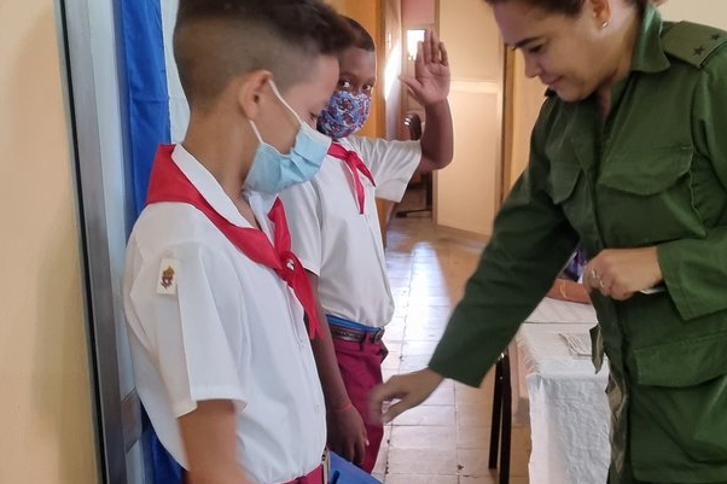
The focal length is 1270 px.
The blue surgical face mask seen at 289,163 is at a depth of 165 cm.
